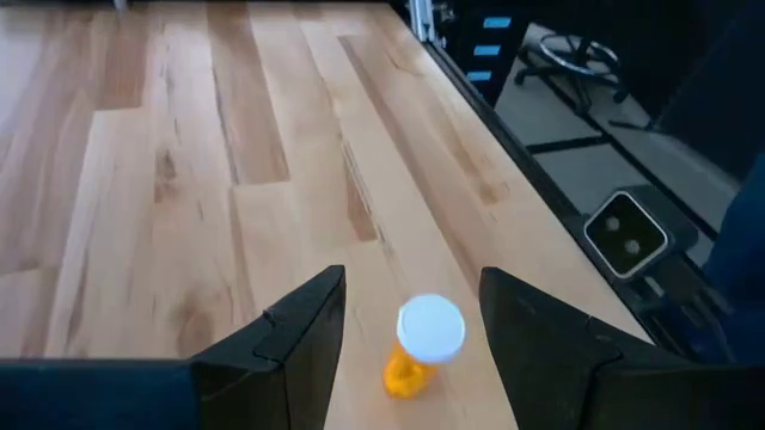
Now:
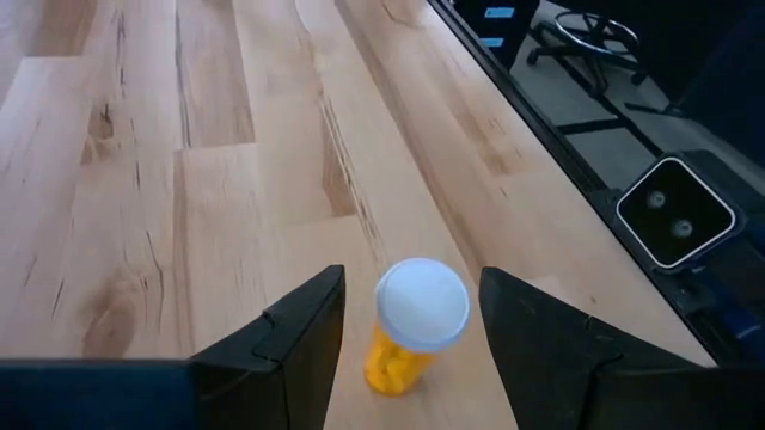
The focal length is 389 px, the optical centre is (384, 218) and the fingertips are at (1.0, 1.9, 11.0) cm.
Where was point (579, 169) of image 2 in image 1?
[556, 198]
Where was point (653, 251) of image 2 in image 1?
[612, 265]
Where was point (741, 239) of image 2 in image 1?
[674, 255]
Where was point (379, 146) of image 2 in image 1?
[391, 180]
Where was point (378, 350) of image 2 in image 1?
[394, 363]
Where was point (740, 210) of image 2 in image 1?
[670, 233]
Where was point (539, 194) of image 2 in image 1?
[523, 219]
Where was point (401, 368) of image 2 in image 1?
[413, 377]
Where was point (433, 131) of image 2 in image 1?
[434, 167]
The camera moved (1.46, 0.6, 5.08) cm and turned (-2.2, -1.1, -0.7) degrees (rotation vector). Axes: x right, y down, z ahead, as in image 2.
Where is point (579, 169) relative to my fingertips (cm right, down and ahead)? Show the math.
Same point in image 1: (556, 198)
Lens distortion: small
With the camera's turn undone = (556, 198) rotated by (2.2, 1.1, 0.7) degrees = (566, 185)
Disparity in y = 185 - 169 = 16 px
Pixels from centre = 185 - 218 = -33 px
Depth = (focal length * move down - pixels from centre * move ahead) / disparity = (389 * 0.6 - (-33) * 5.08) / 16 = (233.4 - (-167.64)) / 16 = 401.04 / 16 = 25.1 cm
Right of the camera = (x - centre x) * depth / focal length = (579 - 384) * 25.1 / 389 = 12.6 cm
Down from the camera = (y - centre y) * depth / focal length = (169 - 218) * 25.1 / 389 = -3.2 cm
Offset = (right, down, depth) - fingertips = (12.6, -3.2, 25.1) - (1.0, 1.9, 11.0) = (11.6, -5.1, 14.1) cm
If I closed now, would that point be between the fingertips? no
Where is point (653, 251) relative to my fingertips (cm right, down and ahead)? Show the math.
Same point in image 1: (612, 265)
Lens distortion: small
With the camera's turn undone = (612, 265) rotated by (2.2, 1.1, 0.7) degrees = (621, 253)
Disparity in x = 621 - 653 = -32 px
Pixels from centre = 621 - 384 = 237 px
Depth = (focal length * move right - pixels from centre * move ahead) / disparity = (389 * 1.46 - 237 * 5.08) / (-32) = (567.94 - 1203.96) / (-32) = -636.02 / (-32) = 19.9 cm
Right of the camera ~ 14.0 cm
Down from the camera ~ 1.7 cm
Offset = (right, down, depth) - fingertips = (14.0, 1.7, 19.9) - (1.0, 1.9, 11.0) = (13.0, -0.2, 8.9) cm
If I closed now, would that point be between the fingertips? no
